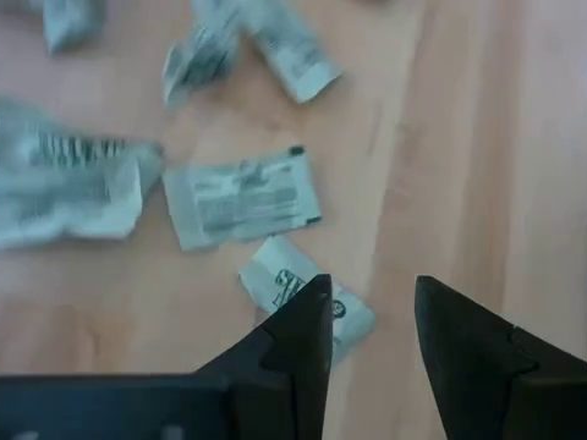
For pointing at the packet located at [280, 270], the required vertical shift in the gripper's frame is down.
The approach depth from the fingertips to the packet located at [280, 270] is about 0.053 meters.
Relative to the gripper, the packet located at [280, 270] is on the left.
